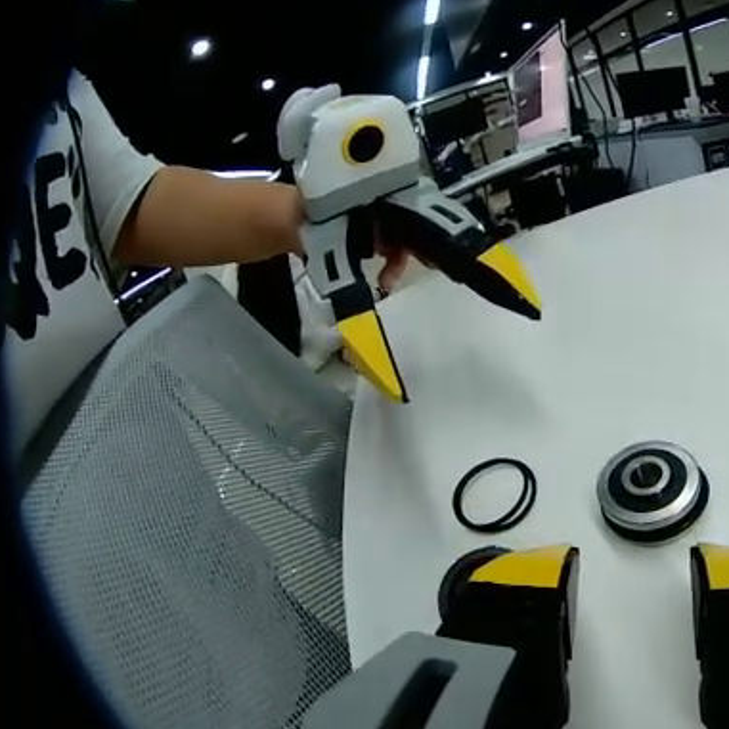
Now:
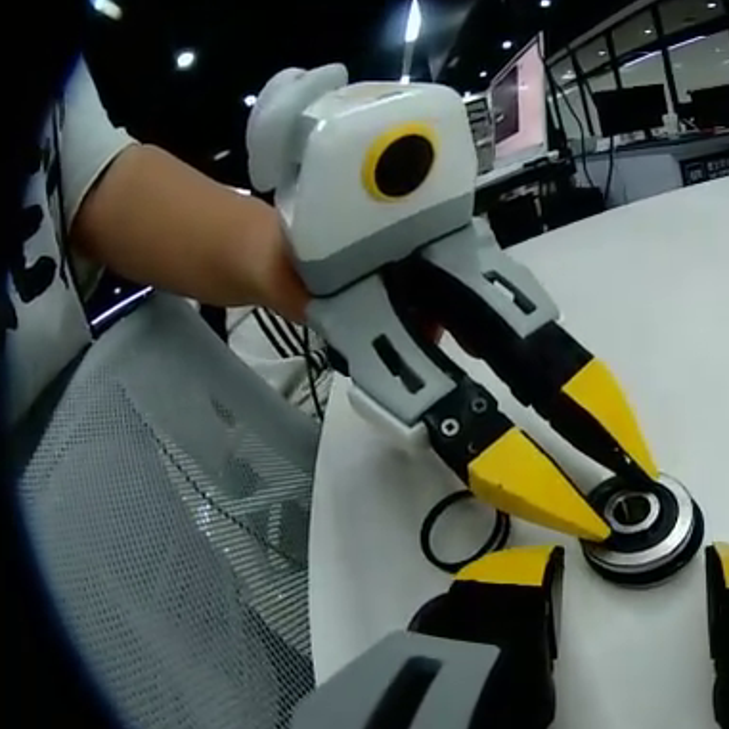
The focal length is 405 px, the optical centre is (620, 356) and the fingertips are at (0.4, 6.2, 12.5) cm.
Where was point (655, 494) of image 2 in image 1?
[666, 462]
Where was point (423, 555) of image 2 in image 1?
[455, 518]
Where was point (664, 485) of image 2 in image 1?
[675, 454]
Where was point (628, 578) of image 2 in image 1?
[639, 535]
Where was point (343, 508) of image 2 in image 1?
[377, 478]
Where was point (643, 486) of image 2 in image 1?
[657, 454]
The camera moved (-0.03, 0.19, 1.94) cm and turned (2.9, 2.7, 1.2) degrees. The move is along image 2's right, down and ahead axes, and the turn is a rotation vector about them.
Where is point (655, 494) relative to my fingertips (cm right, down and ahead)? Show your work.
Match in image 1: (666, 462)
Lens distortion: too large to triangulate
Estimated depth: about 13.5 cm
Right of the camera: about 1.2 cm
Down from the camera: about 4.8 cm
From the fingertips = (right, down, depth) - fingertips = (1.2, 4.8, 13.5) - (0.4, 6.2, 12.5) = (0.8, -1.4, 1.0) cm
Between the fingers? maybe
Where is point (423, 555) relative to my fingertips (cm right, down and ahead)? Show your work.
Match in image 1: (455, 518)
Lens distortion: too large to triangulate
Estimated depth: about 15.1 cm
Right of the camera: about -8.9 cm
Down from the camera: about 9.0 cm
From the fingertips = (right, down, depth) - fingertips = (-8.9, 9.0, 15.1) - (0.4, 6.2, 12.5) = (-9.3, 2.8, 2.6) cm
Between the fingers? no
